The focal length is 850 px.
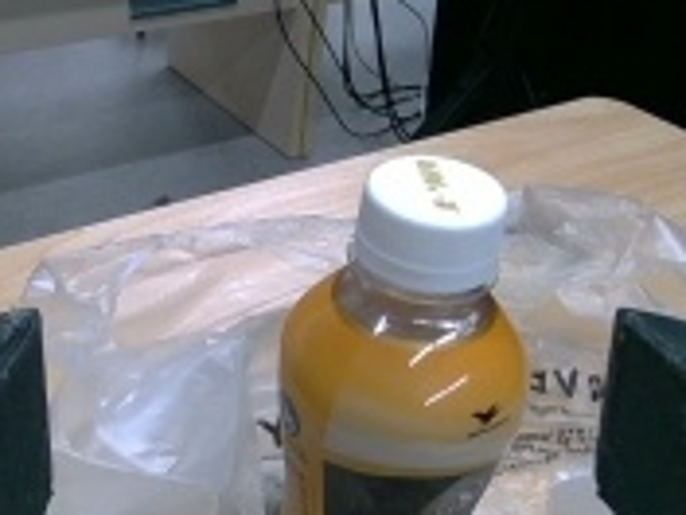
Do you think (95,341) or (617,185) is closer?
(95,341)

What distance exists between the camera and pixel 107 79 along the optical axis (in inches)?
80.11

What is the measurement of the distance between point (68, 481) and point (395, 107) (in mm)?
1786

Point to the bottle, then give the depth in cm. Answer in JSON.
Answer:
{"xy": [403, 435], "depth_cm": 17.9}

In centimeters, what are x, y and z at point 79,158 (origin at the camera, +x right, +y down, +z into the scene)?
(-54.6, -20.6, 171.2)

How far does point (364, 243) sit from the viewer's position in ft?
0.586

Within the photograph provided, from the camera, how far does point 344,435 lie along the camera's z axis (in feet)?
0.597

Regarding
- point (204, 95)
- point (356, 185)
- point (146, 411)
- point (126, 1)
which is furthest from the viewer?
point (204, 95)

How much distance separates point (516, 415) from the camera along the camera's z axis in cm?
19.0

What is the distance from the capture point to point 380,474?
18.4 centimetres

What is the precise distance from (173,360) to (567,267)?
159mm

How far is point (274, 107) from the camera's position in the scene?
1.807 metres

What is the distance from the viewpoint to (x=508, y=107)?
159.0cm

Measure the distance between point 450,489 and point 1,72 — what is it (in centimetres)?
208.1

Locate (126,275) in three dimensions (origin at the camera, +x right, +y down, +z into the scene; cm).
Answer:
(-7.5, 0.6, 28.7)

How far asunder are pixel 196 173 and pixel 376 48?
493 mm

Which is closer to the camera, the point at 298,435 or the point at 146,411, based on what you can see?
the point at 298,435

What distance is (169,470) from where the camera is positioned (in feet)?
0.691
